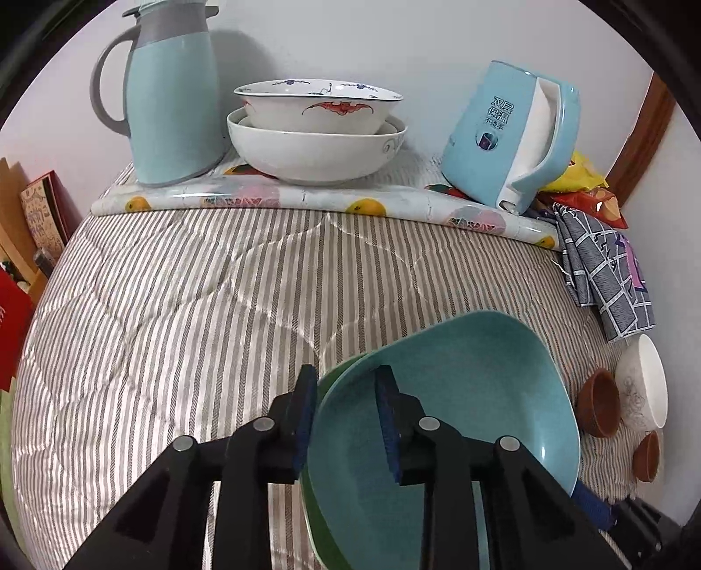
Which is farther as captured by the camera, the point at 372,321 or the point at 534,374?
the point at 372,321

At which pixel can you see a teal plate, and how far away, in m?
[465,395], 0.142 m

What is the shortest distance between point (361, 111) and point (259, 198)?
122 mm

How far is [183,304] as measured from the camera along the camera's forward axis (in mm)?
179

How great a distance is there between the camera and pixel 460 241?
0.867 ft

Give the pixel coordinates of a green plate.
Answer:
(329, 397)

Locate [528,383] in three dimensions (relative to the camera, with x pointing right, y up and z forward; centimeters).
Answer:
(11.3, -4.9, 13.4)

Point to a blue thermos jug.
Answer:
[171,97]

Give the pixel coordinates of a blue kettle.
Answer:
[513, 136]

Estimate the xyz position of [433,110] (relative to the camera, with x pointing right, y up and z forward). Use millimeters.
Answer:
(134, 298, 317)

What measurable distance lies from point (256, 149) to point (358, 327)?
0.576 feet

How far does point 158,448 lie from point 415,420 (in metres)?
0.158

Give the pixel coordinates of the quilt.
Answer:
(175, 307)

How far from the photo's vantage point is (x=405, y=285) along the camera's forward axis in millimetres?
218

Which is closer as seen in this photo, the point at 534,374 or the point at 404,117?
the point at 534,374

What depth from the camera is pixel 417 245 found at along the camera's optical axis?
0.804 feet

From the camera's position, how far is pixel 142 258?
194 millimetres

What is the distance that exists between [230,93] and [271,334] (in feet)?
1.151

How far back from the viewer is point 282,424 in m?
0.080

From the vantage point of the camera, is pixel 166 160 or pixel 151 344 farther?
pixel 166 160

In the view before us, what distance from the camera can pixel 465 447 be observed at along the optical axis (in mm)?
66

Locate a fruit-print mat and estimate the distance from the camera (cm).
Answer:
(307,202), 23.7 cm

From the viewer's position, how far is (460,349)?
14.4 cm
